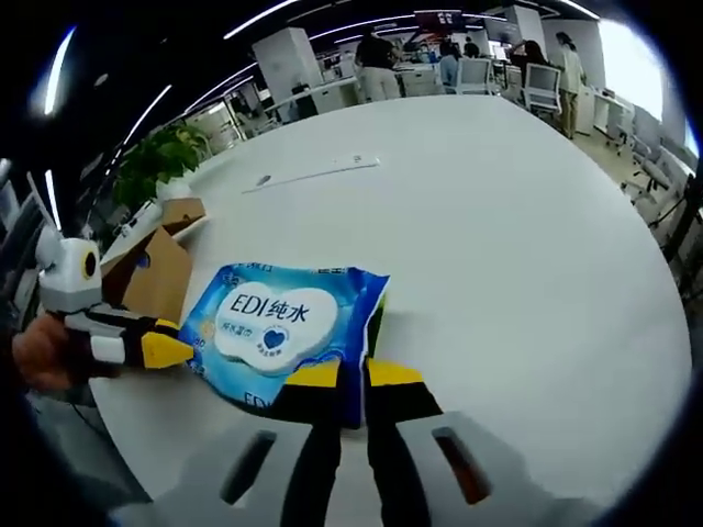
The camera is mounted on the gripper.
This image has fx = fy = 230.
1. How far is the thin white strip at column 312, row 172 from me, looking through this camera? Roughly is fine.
Maybe 40 cm.
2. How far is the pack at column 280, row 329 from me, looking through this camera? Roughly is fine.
Maybe 14 cm.
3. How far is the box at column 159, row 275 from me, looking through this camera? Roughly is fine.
Maybe 23 cm.
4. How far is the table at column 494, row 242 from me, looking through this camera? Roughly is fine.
Maybe 19 cm.
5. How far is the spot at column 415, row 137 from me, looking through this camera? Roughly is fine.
Maybe 40 cm.
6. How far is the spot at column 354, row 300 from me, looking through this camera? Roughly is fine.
Maybe 15 cm.
